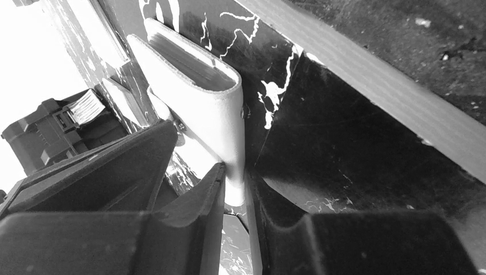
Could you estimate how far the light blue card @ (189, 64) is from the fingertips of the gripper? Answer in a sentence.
Right now, the light blue card @ (189, 64) is 6.6cm from the gripper tips.
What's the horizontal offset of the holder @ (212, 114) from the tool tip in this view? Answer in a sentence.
The lateral offset of the holder @ (212, 114) from the gripper fingertips is 0.9cm to the left.
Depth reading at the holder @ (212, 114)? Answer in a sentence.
From the viewpoint of this photo, the holder @ (212, 114) is 10.9cm away.
